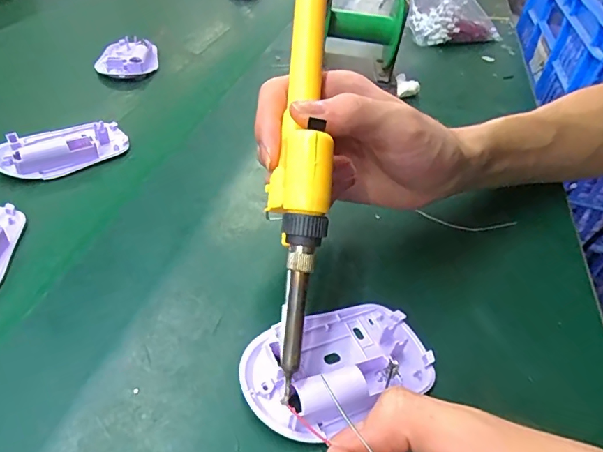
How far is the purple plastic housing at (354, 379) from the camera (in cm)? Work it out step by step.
Opposite edges: (249, 406), (412, 329)
Real size ~ 8.9 cm
Size in the image = sqrt((412 - 249)**2 + (406 - 329)**2) = 180 px
Focal length ~ 460 px
Distance = focal length * real size / size in the image = 460 * 8.9 / 180 = 22.7 cm
